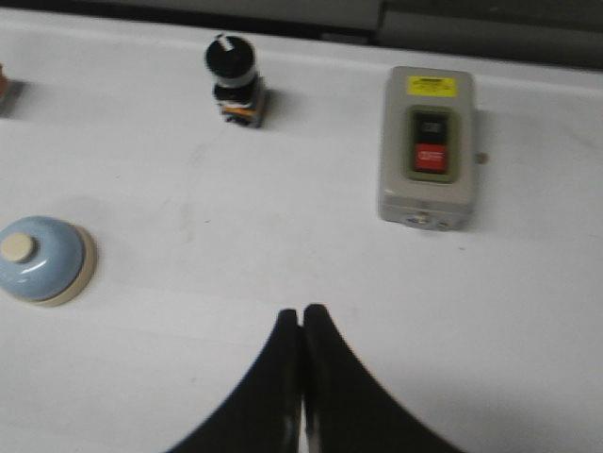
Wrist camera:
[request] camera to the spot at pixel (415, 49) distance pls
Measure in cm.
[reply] 39.6cm
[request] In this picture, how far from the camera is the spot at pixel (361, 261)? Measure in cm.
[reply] 32.8cm
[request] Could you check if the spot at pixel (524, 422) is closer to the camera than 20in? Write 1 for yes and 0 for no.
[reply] 1
